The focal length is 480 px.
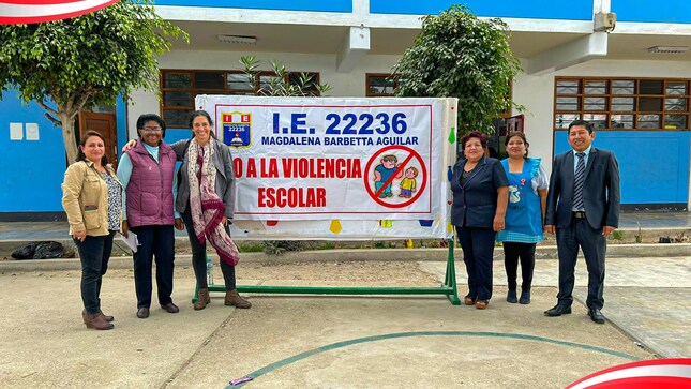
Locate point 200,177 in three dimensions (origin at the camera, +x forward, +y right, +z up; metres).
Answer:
(4.36, -1.32, 0.16)

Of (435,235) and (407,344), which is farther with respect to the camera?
(435,235)

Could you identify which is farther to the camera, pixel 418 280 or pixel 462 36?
pixel 462 36

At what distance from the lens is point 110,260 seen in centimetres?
659

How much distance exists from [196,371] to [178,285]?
2.57 meters

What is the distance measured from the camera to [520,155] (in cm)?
473

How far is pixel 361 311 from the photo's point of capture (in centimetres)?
461

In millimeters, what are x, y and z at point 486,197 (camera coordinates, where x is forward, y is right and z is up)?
(4465, 1319, -30)

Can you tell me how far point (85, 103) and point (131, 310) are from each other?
12.1 ft

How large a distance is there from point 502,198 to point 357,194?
1.40 m

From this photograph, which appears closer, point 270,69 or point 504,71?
point 504,71

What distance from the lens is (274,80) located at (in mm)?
7094

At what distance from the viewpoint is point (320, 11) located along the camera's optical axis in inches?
336

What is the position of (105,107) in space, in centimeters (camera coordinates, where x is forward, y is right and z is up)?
(986, -494, 179)

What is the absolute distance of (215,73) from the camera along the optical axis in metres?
10.3

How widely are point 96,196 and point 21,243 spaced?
4452mm

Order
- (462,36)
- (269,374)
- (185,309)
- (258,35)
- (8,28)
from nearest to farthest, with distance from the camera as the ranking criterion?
(269,374) → (185,309) → (8,28) → (462,36) → (258,35)

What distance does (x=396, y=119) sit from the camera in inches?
188

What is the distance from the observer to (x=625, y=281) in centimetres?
590

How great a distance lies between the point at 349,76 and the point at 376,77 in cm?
62

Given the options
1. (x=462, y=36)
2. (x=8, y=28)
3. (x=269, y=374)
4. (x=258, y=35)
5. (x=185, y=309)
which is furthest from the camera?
(x=258, y=35)

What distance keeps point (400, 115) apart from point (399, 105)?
10cm

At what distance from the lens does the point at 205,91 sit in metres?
10.3
